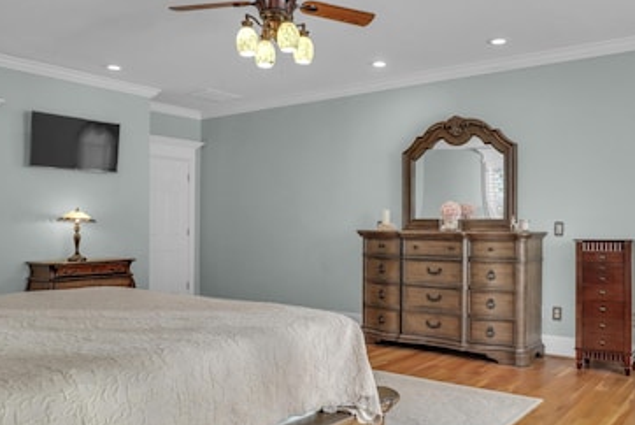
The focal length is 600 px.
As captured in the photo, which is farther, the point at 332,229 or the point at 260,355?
the point at 332,229

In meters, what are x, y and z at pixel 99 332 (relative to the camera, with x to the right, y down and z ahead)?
(-0.71, 0.40, 2.02)

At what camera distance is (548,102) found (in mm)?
4949

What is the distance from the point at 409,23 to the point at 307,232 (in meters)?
2.91

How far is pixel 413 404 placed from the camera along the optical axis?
354 cm

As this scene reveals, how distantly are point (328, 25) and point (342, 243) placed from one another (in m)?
2.54

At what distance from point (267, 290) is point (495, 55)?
12.0 feet

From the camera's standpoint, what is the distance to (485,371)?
14.3 ft

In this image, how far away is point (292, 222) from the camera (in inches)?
267

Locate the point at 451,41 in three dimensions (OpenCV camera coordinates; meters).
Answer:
(1.07, -1.34, 4.70)

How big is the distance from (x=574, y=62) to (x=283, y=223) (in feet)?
11.5

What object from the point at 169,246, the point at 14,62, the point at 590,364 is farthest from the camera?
the point at 169,246

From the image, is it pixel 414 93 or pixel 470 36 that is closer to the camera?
pixel 470 36

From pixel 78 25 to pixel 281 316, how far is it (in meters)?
3.34

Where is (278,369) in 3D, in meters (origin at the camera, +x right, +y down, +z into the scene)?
(-0.13, 0.52, 1.97)

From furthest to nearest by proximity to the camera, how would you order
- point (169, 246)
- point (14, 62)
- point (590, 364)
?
point (169, 246), point (14, 62), point (590, 364)

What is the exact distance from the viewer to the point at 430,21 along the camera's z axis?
14.0ft

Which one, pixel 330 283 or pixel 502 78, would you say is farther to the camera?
pixel 330 283

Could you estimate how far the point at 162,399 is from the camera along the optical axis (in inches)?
63.7

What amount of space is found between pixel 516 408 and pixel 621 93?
106 inches

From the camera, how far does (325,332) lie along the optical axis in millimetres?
2181

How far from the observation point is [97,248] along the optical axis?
615 cm

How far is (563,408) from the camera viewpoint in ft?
11.2
